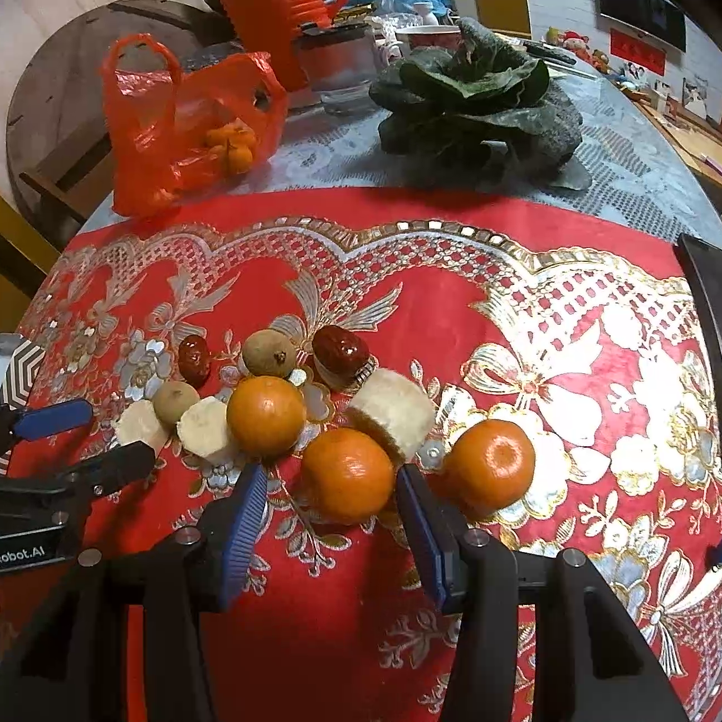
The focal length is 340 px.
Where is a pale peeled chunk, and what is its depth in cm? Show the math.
Pixel: (391, 409)
Opposite edges: (360, 388), (426, 436)
Size in pixels = sqrt((426 - 360)^2 + (436 - 388)^2) = 82 px
Real size: about 2.9 cm
Distance from the camera = focal length * real size / size in pixels = 340 * 2.9 / 82 = 12.0 cm
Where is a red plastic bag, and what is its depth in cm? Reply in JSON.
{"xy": [159, 114], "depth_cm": 17.7}
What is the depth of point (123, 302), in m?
0.249
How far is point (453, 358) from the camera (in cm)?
14.8
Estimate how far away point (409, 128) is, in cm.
21.7
